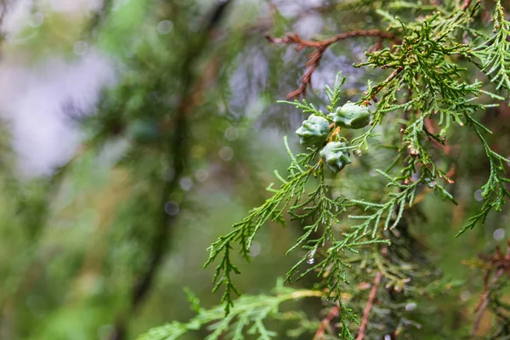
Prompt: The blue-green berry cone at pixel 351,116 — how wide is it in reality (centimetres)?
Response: About 1 centimetre.

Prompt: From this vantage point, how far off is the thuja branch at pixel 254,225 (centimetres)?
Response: About 33 centimetres.

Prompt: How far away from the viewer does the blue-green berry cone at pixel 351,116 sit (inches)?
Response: About 12 inches.

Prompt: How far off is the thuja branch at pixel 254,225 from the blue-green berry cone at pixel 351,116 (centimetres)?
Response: About 7 centimetres.

